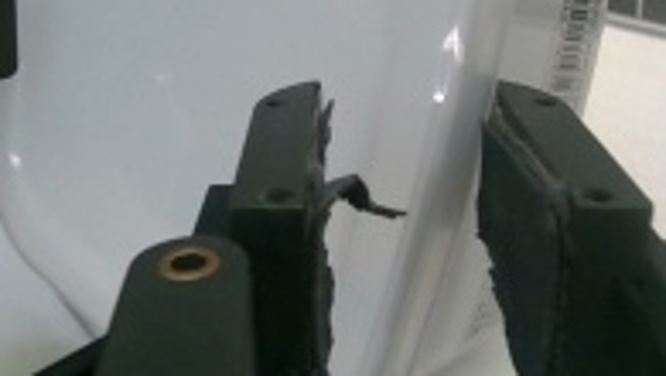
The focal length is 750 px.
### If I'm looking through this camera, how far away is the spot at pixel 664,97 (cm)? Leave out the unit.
21.4

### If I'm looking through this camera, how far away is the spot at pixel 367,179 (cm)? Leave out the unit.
12.7

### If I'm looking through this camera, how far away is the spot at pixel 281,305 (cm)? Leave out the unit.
8.0

